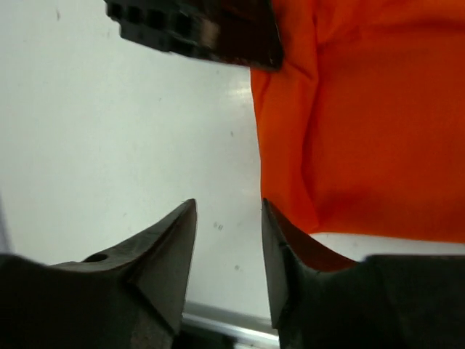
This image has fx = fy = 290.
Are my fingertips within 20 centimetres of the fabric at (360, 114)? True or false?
True.

